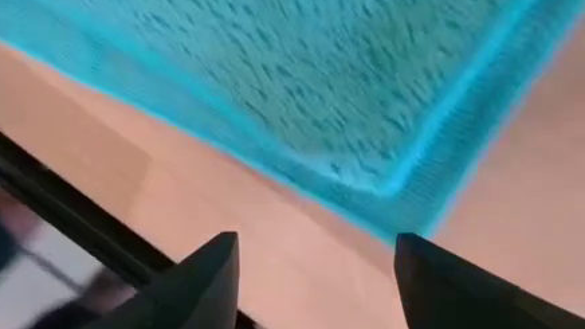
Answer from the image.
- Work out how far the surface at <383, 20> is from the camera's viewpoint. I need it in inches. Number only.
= 4.5
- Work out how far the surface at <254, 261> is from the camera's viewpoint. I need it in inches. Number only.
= 7.0
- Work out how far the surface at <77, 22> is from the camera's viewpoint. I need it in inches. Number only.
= 5.8
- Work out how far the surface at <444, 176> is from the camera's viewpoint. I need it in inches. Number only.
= 5.0
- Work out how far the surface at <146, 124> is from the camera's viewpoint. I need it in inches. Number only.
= 6.5
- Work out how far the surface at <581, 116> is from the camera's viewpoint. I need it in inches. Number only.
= 4.3
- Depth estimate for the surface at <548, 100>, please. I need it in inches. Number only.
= 4.3
